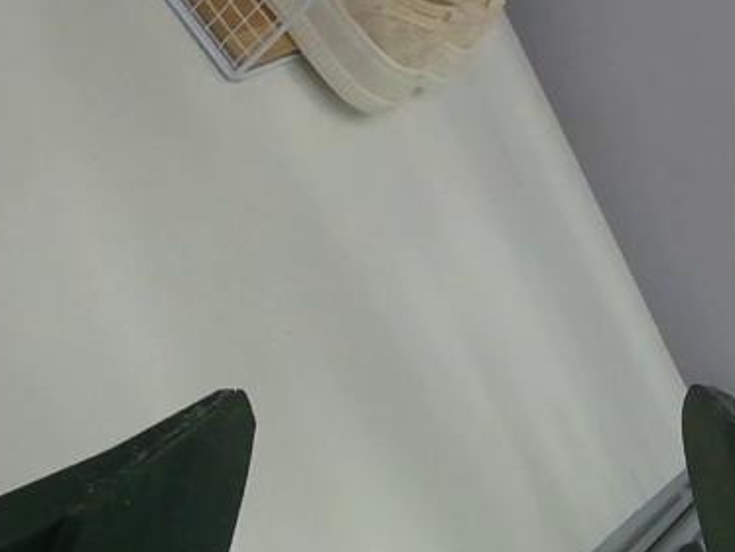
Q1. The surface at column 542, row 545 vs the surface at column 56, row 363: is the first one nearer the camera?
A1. no

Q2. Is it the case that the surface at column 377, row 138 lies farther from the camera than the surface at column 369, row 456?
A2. yes

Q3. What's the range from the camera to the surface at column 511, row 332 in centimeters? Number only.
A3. 57.8

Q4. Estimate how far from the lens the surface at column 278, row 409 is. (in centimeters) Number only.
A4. 39.9

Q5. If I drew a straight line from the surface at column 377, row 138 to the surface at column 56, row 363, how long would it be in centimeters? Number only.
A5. 30.4

